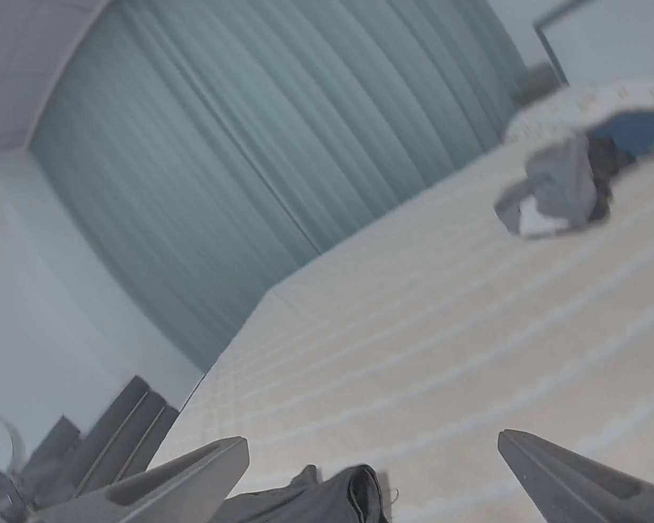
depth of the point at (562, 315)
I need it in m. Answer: 0.25
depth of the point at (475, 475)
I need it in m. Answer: 0.17
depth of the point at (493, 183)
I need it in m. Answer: 0.75
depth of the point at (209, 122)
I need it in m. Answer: 1.58
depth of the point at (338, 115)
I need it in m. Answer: 1.48
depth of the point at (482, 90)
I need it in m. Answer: 1.31
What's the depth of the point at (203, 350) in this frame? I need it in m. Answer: 2.24
